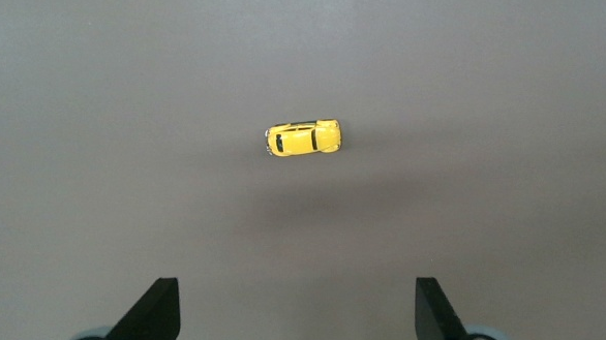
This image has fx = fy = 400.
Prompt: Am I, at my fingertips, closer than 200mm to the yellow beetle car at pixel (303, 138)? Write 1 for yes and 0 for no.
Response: 0

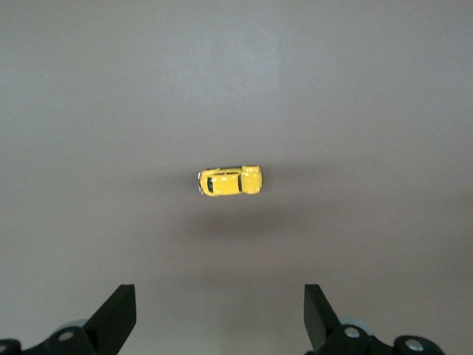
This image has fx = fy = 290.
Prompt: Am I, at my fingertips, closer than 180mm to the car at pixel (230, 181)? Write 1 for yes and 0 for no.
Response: 0

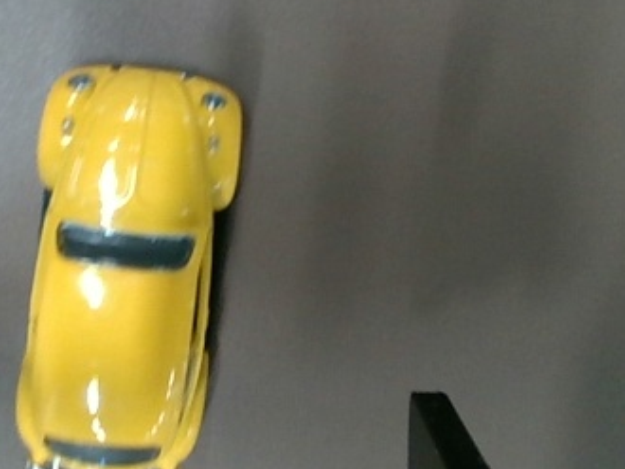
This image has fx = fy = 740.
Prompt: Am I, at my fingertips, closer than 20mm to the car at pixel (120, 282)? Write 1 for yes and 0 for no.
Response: 0

